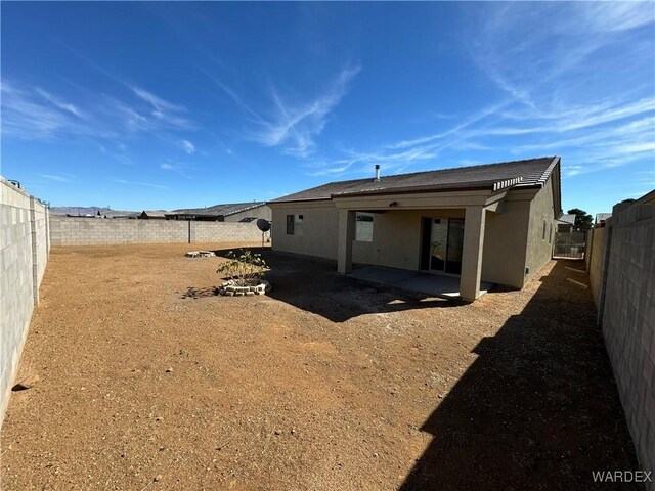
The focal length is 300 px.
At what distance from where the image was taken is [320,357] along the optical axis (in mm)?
4535

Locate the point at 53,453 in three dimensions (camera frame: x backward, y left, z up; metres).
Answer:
(-2.51, 2.33, -1.77)

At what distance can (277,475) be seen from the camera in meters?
2.41

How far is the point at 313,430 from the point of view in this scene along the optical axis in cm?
295

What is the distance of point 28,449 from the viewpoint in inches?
99.9

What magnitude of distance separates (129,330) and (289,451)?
158 inches

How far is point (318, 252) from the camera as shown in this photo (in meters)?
15.3

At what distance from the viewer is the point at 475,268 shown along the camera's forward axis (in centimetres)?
761

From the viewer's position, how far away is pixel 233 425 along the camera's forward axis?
2973 mm

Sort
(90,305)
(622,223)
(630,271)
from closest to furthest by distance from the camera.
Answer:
(630,271), (622,223), (90,305)

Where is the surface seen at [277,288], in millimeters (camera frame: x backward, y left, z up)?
(-8633, 1452, -1273)

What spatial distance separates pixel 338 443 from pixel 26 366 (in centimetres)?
416

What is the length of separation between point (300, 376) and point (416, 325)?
2.98 metres

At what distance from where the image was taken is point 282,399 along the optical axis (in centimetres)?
343

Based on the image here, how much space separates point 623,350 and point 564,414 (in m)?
1.18

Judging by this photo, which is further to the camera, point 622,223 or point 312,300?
point 312,300

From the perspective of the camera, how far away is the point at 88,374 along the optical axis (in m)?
3.75

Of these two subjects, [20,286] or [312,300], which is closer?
[20,286]

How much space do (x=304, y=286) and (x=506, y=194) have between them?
6.66 m

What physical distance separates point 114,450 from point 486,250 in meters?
10.2

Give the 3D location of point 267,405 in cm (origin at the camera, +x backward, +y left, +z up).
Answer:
(-331, 67, -180)

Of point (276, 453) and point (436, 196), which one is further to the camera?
point (436, 196)

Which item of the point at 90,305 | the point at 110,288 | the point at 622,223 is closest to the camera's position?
the point at 622,223
